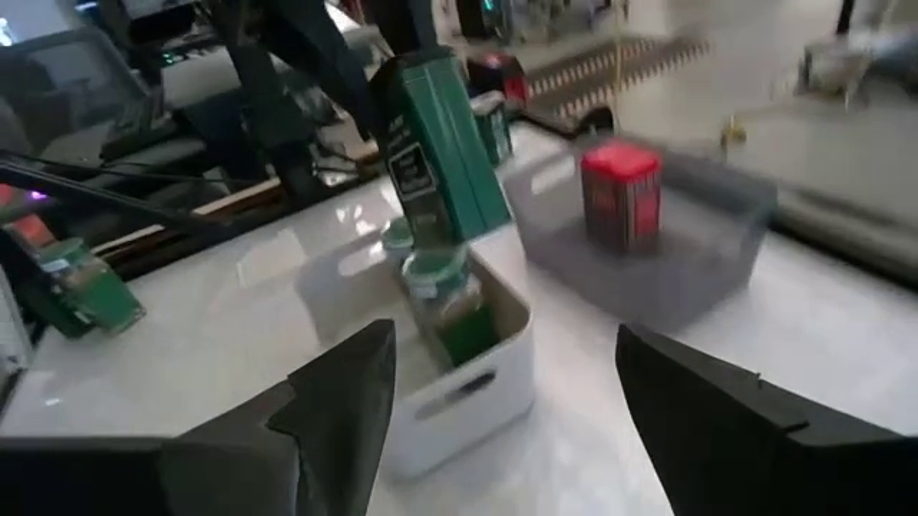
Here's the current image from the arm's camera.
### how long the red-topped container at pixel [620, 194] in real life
10.8 cm.

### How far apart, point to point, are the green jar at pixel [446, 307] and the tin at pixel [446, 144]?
14.7 cm.

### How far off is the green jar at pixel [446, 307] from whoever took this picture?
31.8 cm.

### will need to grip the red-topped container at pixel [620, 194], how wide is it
7.0 cm.

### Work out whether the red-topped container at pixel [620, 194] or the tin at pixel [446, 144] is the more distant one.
The red-topped container.

